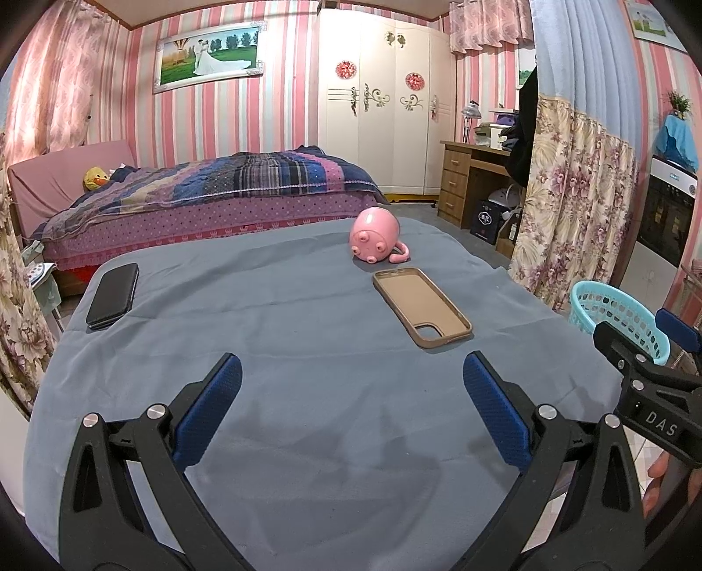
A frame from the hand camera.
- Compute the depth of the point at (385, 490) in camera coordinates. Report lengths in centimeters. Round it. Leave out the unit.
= 14
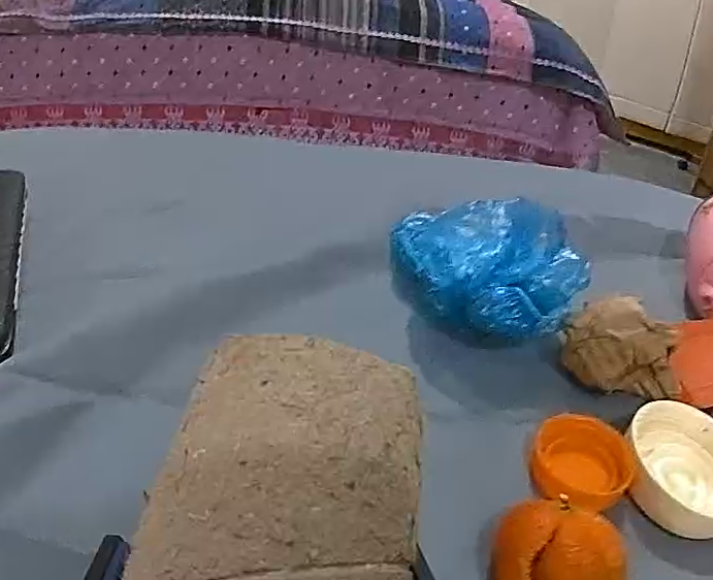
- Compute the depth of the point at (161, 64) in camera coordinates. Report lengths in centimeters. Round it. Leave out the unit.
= 106
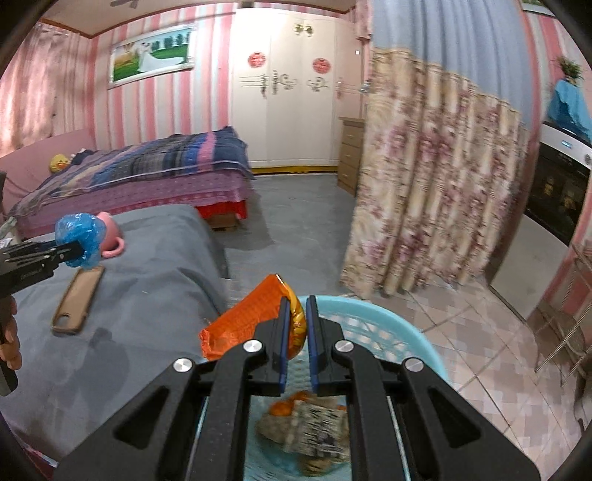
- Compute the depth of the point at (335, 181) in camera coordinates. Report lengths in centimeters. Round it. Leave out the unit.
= 245
